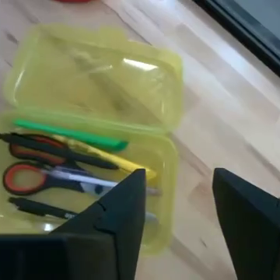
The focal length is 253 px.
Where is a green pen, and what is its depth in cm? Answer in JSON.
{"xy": [70, 134], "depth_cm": 31.6}
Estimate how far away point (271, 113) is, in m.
0.41
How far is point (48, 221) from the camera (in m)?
0.29
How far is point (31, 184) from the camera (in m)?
0.30
